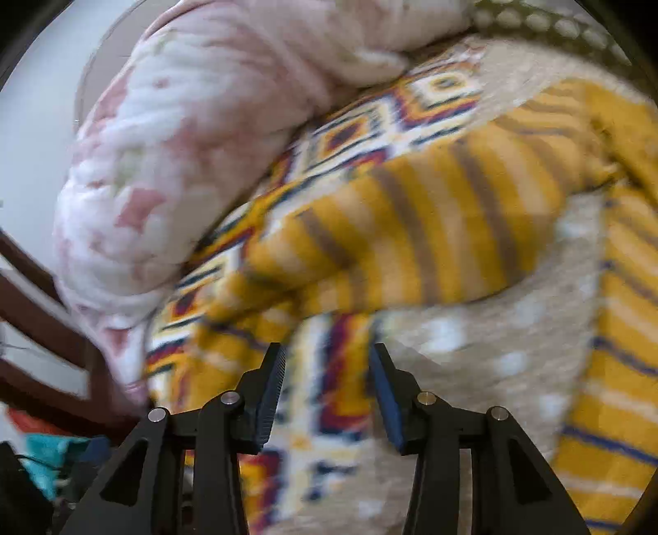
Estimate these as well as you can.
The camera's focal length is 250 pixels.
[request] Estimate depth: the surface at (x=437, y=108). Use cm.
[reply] 17.7
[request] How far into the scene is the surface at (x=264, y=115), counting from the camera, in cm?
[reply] 21.0
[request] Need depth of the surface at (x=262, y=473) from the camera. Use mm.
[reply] 119
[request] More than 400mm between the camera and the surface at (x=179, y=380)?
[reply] no
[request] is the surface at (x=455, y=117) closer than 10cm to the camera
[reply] no
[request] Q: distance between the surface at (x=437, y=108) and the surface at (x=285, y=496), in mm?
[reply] 322
